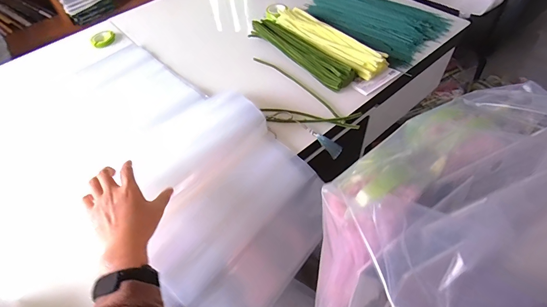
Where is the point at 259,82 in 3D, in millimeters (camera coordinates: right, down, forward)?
(-34, -181, 804)

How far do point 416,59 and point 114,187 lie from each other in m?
0.702

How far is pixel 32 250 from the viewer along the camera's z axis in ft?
2.018

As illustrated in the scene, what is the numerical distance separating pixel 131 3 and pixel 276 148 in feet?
7.832

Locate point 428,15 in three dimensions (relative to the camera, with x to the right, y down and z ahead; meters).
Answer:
(0.418, -0.372, 0.851)

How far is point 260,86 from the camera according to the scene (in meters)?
0.800

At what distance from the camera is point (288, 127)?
62.0 centimetres

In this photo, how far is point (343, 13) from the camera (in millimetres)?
876

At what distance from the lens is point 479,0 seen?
4.208 ft

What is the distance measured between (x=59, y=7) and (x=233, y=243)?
2114mm

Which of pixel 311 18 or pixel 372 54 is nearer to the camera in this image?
pixel 372 54

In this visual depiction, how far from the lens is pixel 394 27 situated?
2.692 ft

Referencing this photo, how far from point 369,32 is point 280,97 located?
0.302 metres

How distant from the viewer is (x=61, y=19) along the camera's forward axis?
7.046 ft

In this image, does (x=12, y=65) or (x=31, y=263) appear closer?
(x=31, y=263)

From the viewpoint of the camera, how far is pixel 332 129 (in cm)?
62.4

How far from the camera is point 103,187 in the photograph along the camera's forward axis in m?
0.423

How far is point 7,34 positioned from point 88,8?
0.548 m

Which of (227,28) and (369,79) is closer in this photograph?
(369,79)

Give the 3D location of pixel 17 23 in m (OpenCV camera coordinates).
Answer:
(-1.639, -0.830, 2.024)

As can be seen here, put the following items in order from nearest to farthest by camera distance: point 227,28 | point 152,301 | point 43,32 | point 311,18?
point 152,301 → point 311,18 → point 227,28 → point 43,32

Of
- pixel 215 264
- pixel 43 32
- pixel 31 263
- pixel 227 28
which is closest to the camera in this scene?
pixel 215 264

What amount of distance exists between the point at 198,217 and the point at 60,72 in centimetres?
65.1
